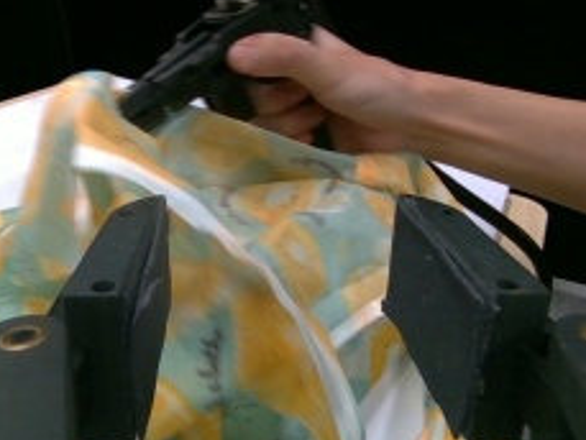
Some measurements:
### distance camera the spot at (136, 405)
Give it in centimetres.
7.1

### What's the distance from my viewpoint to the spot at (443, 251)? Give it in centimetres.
8.8

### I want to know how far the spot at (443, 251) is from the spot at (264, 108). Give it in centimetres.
23.7

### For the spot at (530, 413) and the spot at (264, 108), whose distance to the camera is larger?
spot at (264, 108)

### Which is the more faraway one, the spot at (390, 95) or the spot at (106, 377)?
spot at (390, 95)

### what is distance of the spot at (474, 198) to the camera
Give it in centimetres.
46.2

